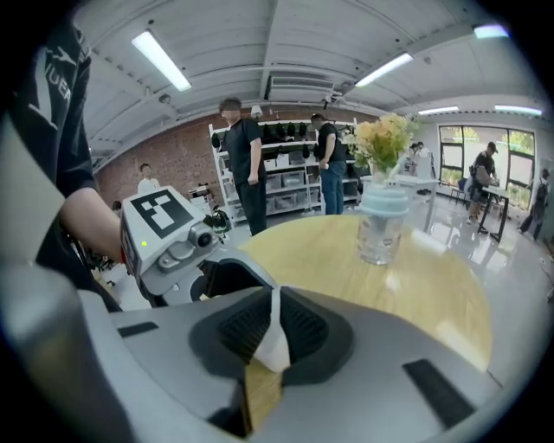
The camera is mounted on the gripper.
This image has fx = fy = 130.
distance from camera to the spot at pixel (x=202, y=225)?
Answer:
13.9 cm
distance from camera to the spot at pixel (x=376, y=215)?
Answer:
19.7 cm
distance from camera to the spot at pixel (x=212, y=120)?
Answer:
226.5 cm
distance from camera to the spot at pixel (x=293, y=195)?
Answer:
253.6 cm
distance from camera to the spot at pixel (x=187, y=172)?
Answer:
253.2 cm
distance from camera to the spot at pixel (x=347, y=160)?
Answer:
247.7 cm
